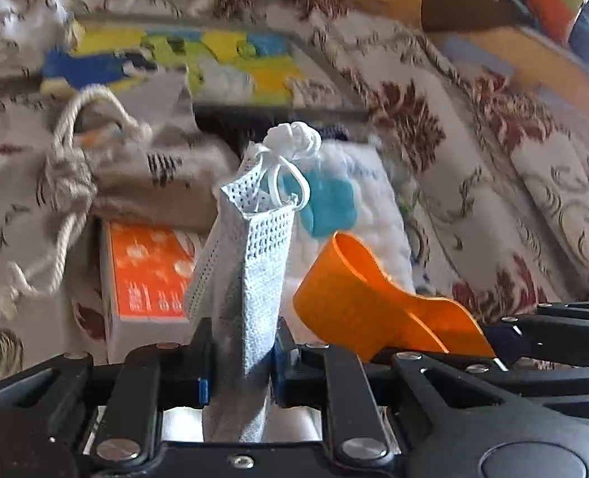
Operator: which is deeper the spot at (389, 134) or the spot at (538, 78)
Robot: the spot at (538, 78)
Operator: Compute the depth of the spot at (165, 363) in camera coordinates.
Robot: 9.4 centimeters
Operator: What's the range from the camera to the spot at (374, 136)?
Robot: 38.9 centimeters
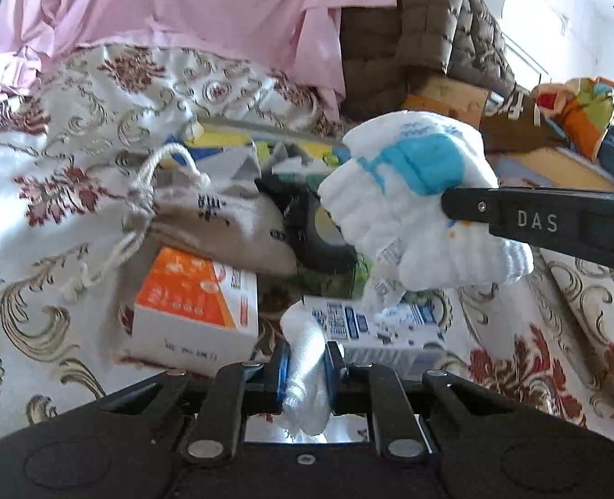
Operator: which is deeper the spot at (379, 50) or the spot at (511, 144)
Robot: the spot at (379, 50)
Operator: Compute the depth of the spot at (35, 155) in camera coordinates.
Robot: 36.8 centimeters
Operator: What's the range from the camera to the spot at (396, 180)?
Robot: 17.9 centimeters
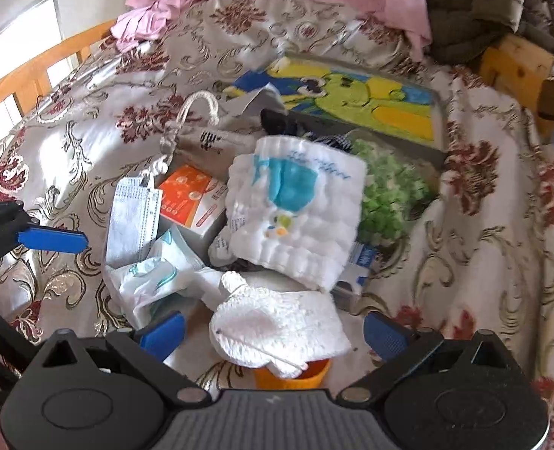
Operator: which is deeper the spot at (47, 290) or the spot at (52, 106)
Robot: the spot at (52, 106)
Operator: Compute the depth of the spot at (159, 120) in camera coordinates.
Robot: 38.5 centimeters
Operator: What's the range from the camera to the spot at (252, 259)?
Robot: 22.0 centimeters
